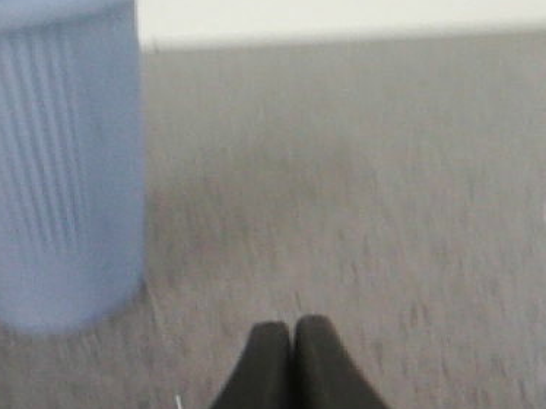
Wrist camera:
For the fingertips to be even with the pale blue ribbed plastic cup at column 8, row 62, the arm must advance 9.6cm.
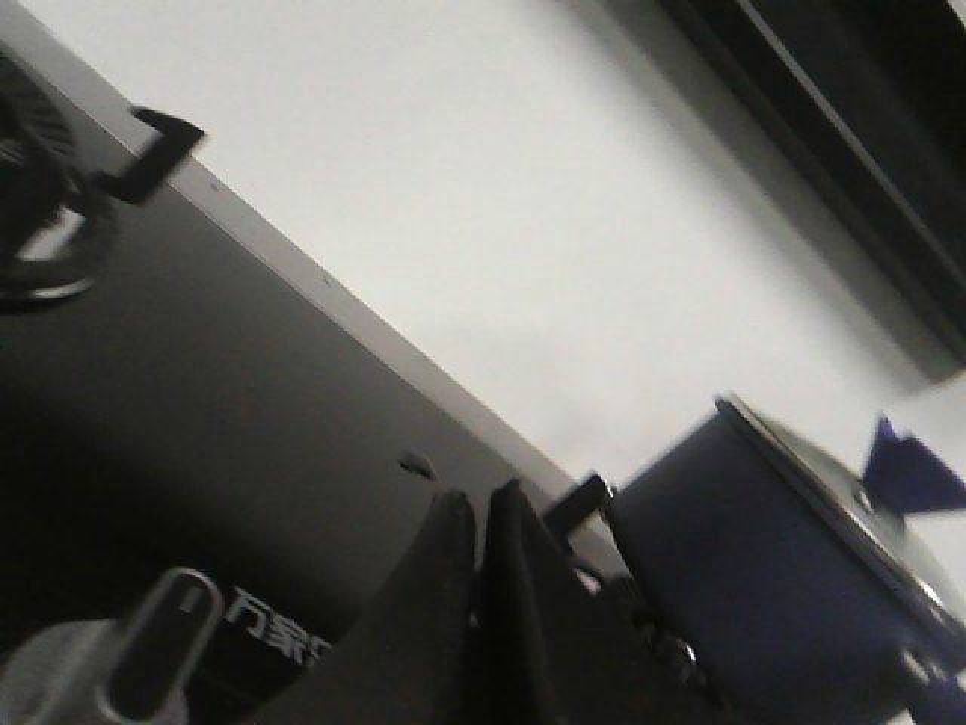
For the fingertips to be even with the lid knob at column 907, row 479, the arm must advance 19.9cm.
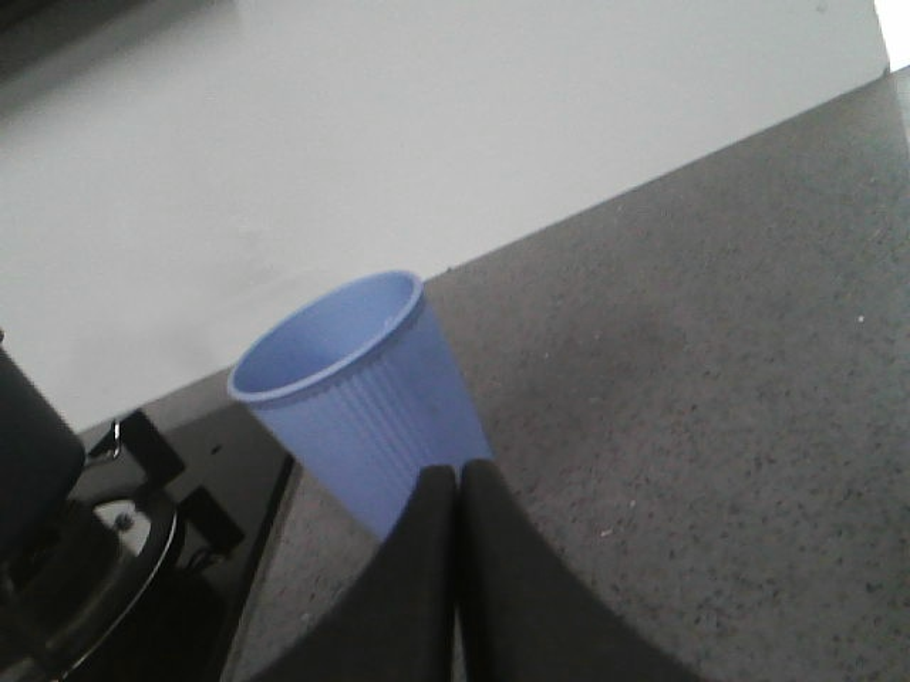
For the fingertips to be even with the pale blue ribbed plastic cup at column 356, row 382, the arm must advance 11.2cm.
